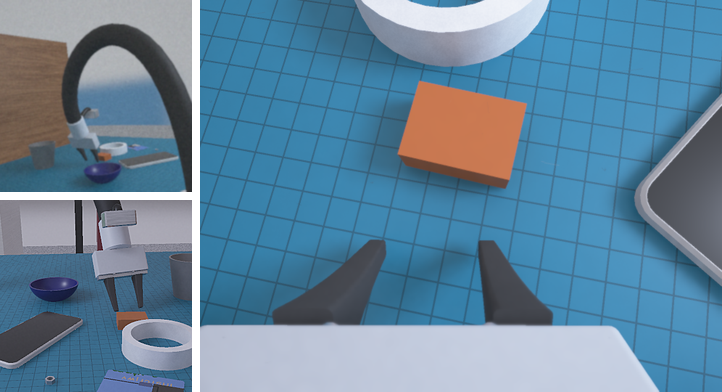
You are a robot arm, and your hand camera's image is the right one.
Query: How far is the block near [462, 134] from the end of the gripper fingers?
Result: 1.8 inches from the fingertips.
